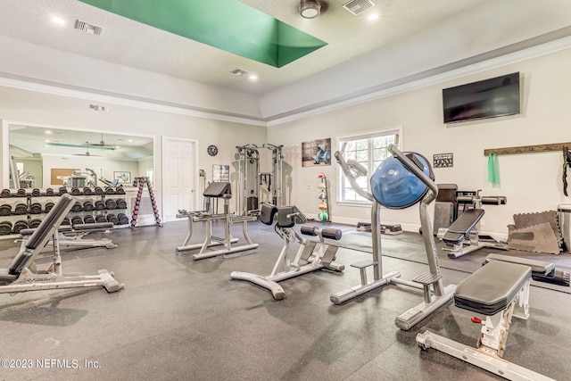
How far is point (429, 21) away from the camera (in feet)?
15.3

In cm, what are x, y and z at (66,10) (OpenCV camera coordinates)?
(-327, -269, 422)

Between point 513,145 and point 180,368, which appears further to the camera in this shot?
point 513,145

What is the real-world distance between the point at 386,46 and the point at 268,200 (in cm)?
556

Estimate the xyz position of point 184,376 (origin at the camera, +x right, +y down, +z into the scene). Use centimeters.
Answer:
(-58, 107, 163)

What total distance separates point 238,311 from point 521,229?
186 inches

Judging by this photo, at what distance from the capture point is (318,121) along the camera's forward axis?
8.12 m

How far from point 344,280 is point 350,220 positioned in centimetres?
427

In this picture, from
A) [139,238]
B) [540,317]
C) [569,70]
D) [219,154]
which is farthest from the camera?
[219,154]

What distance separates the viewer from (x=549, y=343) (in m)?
1.92

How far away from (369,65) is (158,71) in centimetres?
483

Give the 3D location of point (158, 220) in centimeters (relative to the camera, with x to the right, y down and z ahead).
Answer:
(-332, 79, 738)

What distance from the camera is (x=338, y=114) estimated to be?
761 centimetres

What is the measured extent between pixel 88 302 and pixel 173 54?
4.94 meters

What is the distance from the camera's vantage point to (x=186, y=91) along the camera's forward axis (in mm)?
7359

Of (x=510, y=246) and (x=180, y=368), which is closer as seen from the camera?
(x=180, y=368)

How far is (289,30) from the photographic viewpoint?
19.3 feet

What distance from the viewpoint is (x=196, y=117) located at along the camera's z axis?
8273 millimetres

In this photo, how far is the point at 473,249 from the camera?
4.39m

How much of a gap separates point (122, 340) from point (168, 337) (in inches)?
12.4

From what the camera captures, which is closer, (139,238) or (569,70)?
(569,70)

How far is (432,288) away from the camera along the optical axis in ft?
9.00

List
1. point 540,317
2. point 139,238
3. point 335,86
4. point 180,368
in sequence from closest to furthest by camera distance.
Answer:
point 180,368, point 540,317, point 139,238, point 335,86
